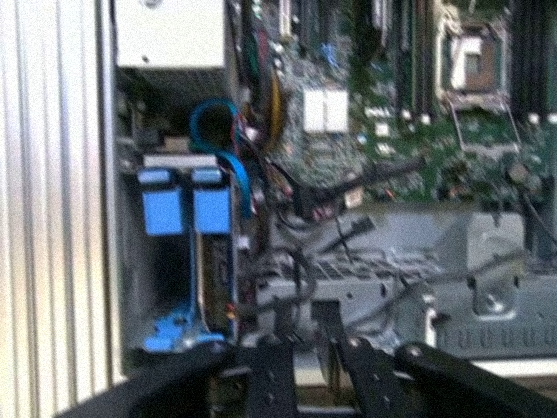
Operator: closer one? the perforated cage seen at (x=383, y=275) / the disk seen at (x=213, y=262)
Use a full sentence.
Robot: Measured from the camera, the closer of the perforated cage seen at (x=383, y=275) and the disk seen at (x=213, y=262) is the disk.
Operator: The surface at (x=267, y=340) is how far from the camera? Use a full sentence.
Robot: Seen from the camera, the surface at (x=267, y=340) lies at a depth of 11.8cm.
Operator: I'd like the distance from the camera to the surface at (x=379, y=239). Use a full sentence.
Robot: The z-distance from the camera to the surface at (x=379, y=239) is 37.1cm.
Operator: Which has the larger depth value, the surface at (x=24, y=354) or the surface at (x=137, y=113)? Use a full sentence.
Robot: In this photo, of the surface at (x=24, y=354) and the surface at (x=137, y=113), the more distant one is the surface at (x=24, y=354).
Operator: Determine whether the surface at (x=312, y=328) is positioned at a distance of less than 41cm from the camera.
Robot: Yes.
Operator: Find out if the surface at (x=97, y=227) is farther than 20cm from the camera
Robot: Yes.
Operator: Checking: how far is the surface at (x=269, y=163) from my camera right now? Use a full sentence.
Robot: From the lens, the surface at (x=269, y=163) is about 34.8cm away.
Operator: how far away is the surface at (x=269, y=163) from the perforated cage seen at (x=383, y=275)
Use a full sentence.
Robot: The Euclidean distance from the perforated cage seen at (x=383, y=275) to the surface at (x=269, y=163) measures 15.3cm.
